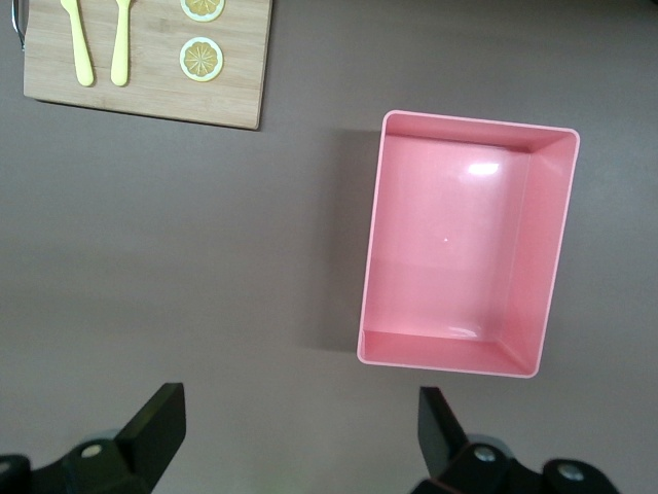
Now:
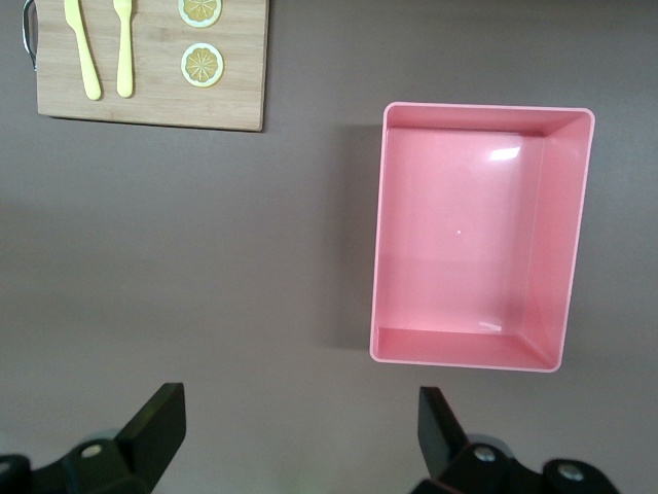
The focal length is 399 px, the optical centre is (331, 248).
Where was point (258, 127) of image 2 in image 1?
[255, 125]
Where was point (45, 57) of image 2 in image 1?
[35, 37]
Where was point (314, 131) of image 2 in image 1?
[310, 133]
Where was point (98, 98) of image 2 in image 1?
[90, 84]
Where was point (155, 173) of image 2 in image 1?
[146, 165]
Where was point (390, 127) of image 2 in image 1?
[387, 134]
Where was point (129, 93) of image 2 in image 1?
[123, 81]
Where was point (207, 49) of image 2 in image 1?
[207, 44]
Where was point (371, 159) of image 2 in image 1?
[365, 164]
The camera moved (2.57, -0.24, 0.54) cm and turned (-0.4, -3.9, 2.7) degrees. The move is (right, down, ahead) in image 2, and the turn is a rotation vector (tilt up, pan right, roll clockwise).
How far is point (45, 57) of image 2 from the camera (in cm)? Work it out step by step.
Same point in image 1: (35, 37)
Lens distortion: small
Corrected for the turn = (35, 37) rotated by (0.4, 3.9, -2.7) degrees = (65, 56)
Parallax in x = 65 - 45 = 20 px
Pixels from centre = 65 - 331 = -266 px
Depth = (focal length * move right - pixels from centre * move ahead) / parallax = (399 * 2.57 - (-266) * 0.54) / 20 = (1025.43 - (-143.64)) / 20 = 1169.07 / 20 = 58.5 cm
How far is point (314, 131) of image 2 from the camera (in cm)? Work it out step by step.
Same point in image 1: (310, 133)
Lens distortion: small
Corrected for the turn = (310, 133) rotated by (0.4, 3.9, -2.7) degrees = (332, 131)
Parallax in x = 332 - 314 = 18 px
Pixels from centre = 332 - 331 = 1 px
Depth = (focal length * move right - pixels from centre * move ahead) / parallax = (399 * 2.57 - 1 * 0.54) / 18 = (1025.43 - 0.54) / 18 = 1024.89 / 18 = 56.9 cm
